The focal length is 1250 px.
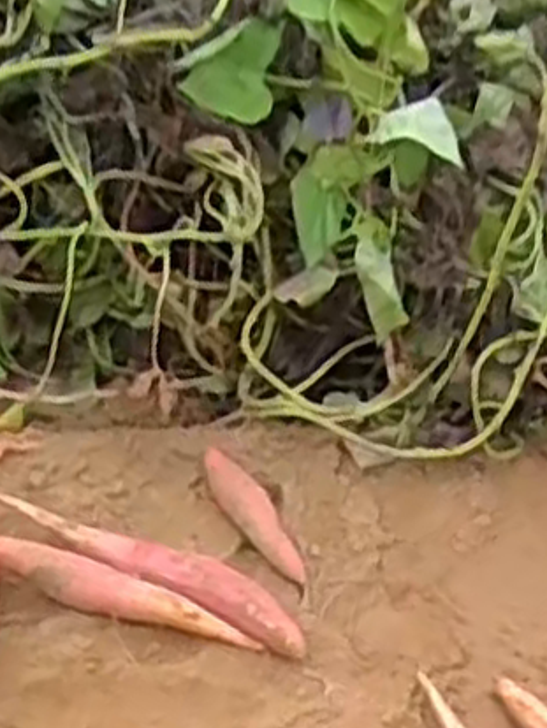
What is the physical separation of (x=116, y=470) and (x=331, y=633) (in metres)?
0.21

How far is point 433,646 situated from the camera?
0.83m

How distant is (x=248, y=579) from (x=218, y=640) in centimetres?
4.6

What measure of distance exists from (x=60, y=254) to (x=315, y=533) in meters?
0.30

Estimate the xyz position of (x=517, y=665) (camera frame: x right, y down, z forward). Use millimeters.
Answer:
(166, 205, 834)

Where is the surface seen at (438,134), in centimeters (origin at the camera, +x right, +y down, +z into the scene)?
(11.2, -15.3, 87.2)

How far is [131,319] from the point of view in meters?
1.07

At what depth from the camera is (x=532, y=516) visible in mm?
926

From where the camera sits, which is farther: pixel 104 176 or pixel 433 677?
pixel 104 176

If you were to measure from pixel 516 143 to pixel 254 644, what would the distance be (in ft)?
1.32

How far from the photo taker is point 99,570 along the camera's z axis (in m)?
0.83

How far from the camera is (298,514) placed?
2.970 feet

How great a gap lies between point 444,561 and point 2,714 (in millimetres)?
327

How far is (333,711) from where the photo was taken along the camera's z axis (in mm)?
787

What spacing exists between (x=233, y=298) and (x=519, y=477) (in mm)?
260

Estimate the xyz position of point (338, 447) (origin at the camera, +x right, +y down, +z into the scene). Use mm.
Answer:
(49, 64, 948)

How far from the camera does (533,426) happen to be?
38.05 inches

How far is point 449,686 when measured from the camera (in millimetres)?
808

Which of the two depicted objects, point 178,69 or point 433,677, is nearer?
point 433,677

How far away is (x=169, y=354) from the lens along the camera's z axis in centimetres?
109.2
